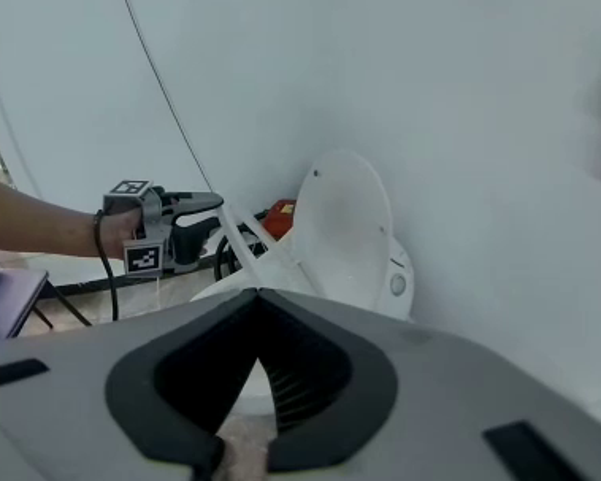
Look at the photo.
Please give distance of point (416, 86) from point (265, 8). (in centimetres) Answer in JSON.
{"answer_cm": 68.5}

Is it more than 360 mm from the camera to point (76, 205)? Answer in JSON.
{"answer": true}

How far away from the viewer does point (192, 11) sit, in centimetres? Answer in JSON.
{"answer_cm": 58.4}

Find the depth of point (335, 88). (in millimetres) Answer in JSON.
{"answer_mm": 883}

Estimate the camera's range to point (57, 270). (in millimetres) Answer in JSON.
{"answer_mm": 1019}

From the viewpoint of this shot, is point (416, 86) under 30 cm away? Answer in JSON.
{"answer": false}

